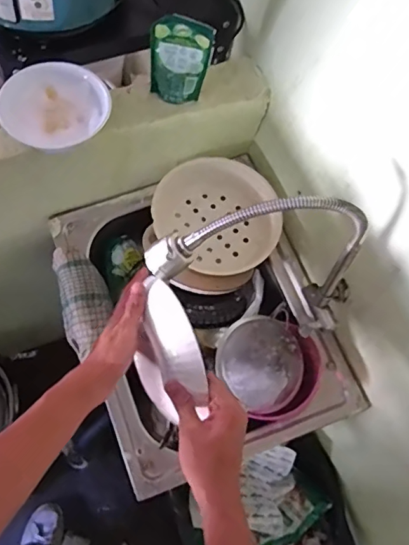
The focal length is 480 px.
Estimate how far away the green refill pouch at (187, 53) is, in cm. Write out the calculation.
Endpoints: (179, 14), (179, 104)
True size ≈ 13.1 cm
Apparent size = 104 - 14 = 90 px
Distance from the camera = focal length · true size / apparent size = 480 · 13.1 / 90 = 69.9 cm
